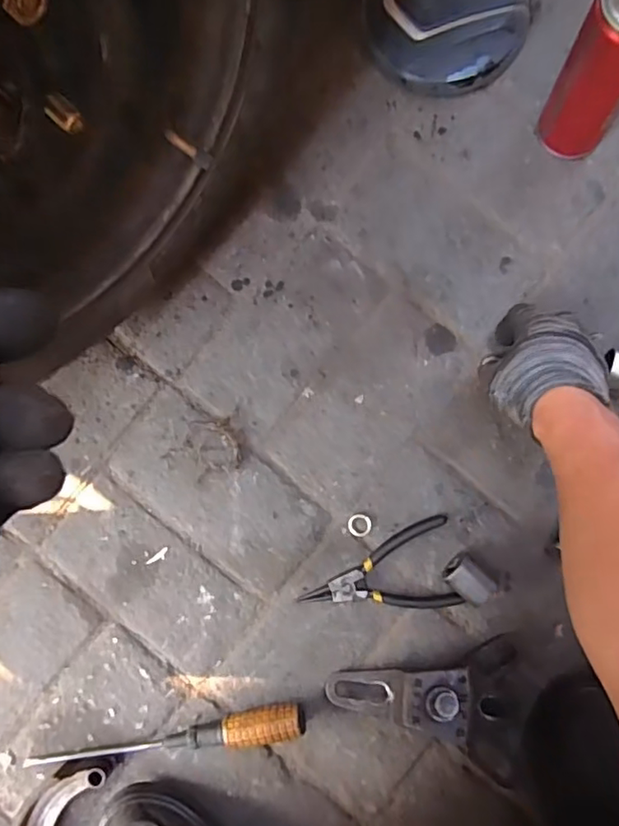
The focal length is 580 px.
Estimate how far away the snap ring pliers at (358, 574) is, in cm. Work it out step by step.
Edge pixels: (296, 600), (448, 515)
Actual size across the view ≈ 15.6 cm
Size in pixels = √((448 - 296)² + (600 - 515)²) = 174 px
Depth = focal length · actual size / size in pixels = 580 · 15.6 / 174 = 52.0 cm
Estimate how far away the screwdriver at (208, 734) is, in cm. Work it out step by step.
Edge pixels: (24, 768), (304, 713)
Actual size across the view ≈ 25.2 cm
Size in pixels = √((304 - 24)² + (768 - 713)²) = 285 px
Depth = focal length · actual size / size in pixels = 580 · 25.2 / 285 = 51.3 cm
